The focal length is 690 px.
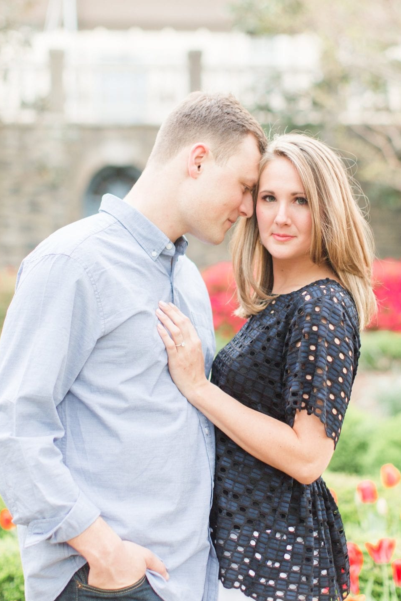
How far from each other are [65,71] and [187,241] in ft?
37.0

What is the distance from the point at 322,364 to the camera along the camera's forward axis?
67.1 inches

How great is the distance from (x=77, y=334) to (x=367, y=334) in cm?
782

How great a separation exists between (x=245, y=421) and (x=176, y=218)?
0.59 m

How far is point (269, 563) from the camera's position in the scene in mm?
1765

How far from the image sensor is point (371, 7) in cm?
654

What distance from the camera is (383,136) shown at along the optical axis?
39.6 feet

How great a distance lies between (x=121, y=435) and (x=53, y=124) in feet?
37.0

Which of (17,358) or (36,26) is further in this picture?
(36,26)

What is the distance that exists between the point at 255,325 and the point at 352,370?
0.31 metres

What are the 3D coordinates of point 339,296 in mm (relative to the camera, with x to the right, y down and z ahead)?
(371, -12, 1836)

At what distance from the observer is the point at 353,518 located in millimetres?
3722

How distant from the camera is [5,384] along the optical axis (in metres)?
1.57

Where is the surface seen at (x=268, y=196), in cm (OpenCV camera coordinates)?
(20, -30, 199)

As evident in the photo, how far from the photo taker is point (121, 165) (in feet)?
41.6

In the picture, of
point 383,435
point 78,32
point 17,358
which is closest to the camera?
point 17,358

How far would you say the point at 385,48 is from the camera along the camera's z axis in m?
8.68

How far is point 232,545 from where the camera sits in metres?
1.80

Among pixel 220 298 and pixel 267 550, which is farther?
pixel 220 298

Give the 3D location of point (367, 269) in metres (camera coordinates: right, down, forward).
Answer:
(0.49, -0.09, 2.01)

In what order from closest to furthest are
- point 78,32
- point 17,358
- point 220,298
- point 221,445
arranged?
1. point 17,358
2. point 221,445
3. point 220,298
4. point 78,32

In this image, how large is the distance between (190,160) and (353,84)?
11089 mm
